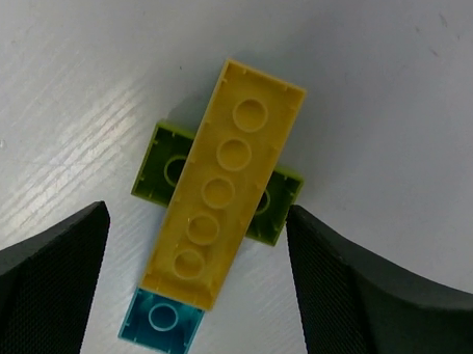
how far in front of the tool tip is the lime green brick at (x=158, y=166), along the approach
Answer in cm. Answer: 1.8
The long yellow brick at (x=222, y=184) within 4.5 centimetres of the fingers' ends? Answer: Yep
Should the TCP slide left or right to align with the cyan brick at (x=158, y=321)? Answer: left
What's the range from the camera to the cyan brick at (x=158, y=321)? Answer in cm. Answer: 16.7
Lateral shift needed to align the end effector with the lime green brick at (x=158, y=166)? Answer in cm. Count right as positive. Answer: -1.5
